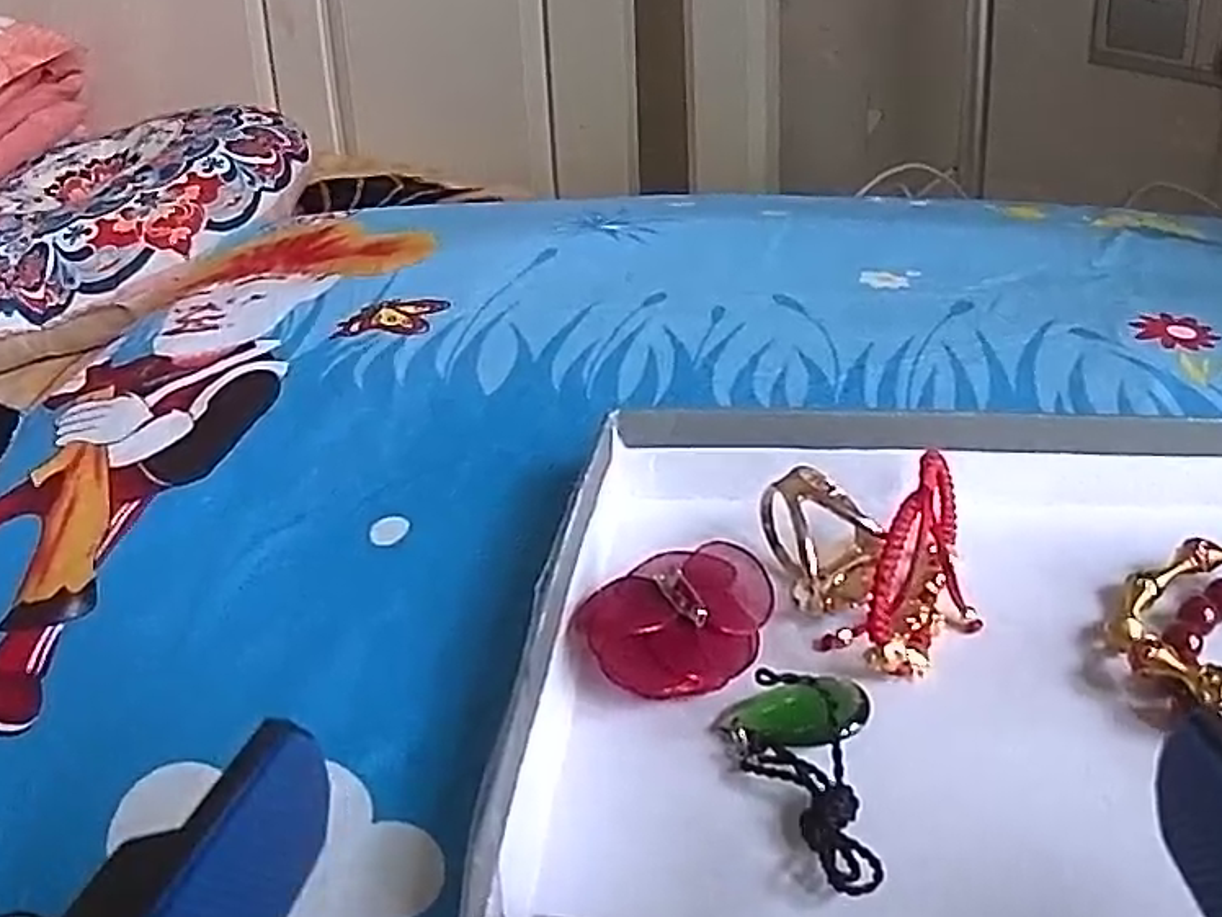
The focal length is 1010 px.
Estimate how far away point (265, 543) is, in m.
0.29
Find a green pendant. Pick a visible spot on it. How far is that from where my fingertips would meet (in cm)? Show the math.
Where the fingertips would meet: pixel (741, 711), depth ≈ 13.1 cm
Green pendant: pixel (796, 710), depth ≈ 22.8 cm
Ahead = object depth - fingertip depth = 22.8 - 13.1 = 9.7 cm
Right of the fingertips ≈ 1.3 cm
Down from the fingertips ≈ 2.6 cm
Straight-line distance = √(ahead² + right² + down²) = √(9.7² + 1.3² + 2.6²) = 10.1 cm
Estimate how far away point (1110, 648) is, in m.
0.25
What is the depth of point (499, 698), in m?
0.24
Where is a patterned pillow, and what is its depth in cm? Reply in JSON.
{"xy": [53, 259], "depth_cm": 55.9}
